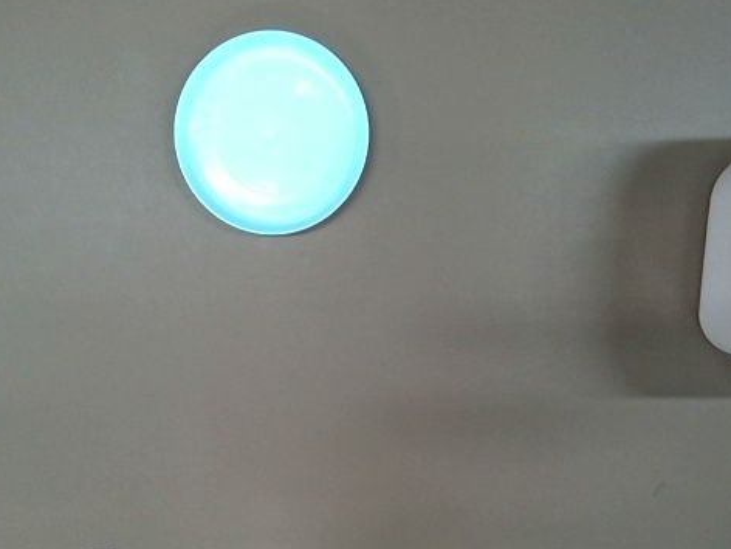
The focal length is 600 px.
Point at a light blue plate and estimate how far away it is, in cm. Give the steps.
Location: (271, 121)
Opposite edges: (271, 31), (271, 234)
Size in pixels = 234 - 31 = 203 px
Actual size: about 18.6 cm
Depth = focal length * actual size / size in pixels = 600 * 18.6 / 203 = 55.0 cm
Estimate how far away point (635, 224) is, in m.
0.593
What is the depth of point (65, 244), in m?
0.606
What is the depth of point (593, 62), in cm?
56.7
